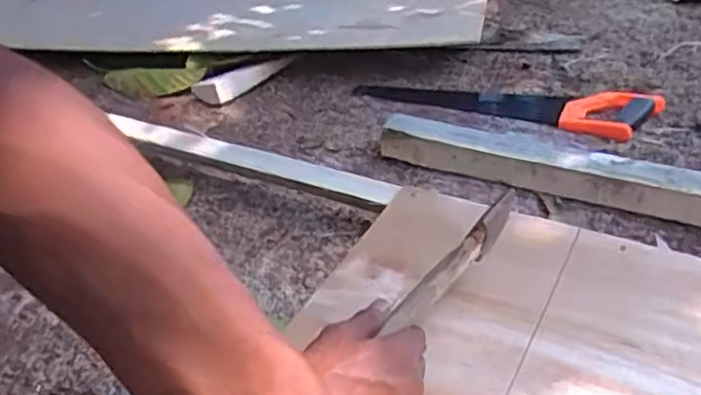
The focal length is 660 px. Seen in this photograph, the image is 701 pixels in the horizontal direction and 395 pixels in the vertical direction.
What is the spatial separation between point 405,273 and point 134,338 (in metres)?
0.380

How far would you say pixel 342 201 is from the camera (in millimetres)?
776

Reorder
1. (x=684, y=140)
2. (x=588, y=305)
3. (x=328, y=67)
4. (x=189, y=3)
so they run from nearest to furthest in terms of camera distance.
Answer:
(x=588, y=305) → (x=684, y=140) → (x=328, y=67) → (x=189, y=3)

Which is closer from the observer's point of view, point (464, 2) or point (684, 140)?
point (684, 140)

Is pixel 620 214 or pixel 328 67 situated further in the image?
pixel 328 67

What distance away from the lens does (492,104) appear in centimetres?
101.7

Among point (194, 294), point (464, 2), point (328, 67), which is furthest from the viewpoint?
point (464, 2)

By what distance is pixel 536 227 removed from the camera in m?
0.647

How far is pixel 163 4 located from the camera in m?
1.642

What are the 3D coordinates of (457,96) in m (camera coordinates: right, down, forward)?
(0.170, -0.161, 1.041)

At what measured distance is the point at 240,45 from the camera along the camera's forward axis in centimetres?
117.2

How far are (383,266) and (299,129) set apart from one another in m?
0.424

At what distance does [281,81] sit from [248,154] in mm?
325

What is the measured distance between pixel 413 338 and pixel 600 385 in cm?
14.5

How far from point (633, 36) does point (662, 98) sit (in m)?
0.294

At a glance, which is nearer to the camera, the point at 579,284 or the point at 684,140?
the point at 579,284

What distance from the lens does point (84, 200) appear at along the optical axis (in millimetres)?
273

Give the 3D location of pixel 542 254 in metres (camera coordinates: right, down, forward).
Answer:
(0.180, 0.053, 0.615)

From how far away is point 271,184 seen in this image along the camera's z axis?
83.4cm

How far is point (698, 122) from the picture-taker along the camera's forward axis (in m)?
0.930

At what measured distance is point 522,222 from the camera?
655 mm

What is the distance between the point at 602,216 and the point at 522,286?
0.244m

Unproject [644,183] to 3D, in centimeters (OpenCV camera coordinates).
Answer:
(33.7, -1.6, 74.4)
